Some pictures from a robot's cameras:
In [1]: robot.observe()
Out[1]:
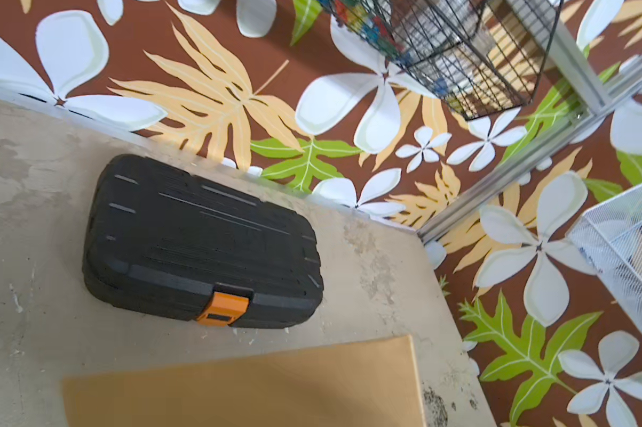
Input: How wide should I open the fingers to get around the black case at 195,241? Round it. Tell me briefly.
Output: Maybe 0.14 meters.
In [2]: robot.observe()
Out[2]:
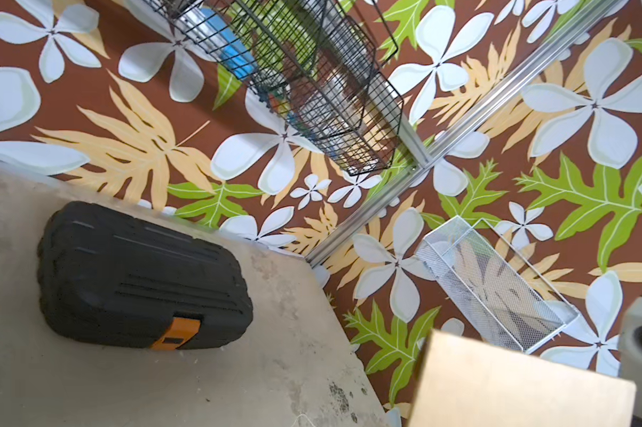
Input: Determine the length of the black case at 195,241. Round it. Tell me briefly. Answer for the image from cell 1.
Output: Roughly 0.23 meters at its longest.
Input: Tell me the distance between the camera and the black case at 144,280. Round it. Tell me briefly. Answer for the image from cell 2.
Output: 0.38 meters, roughly.
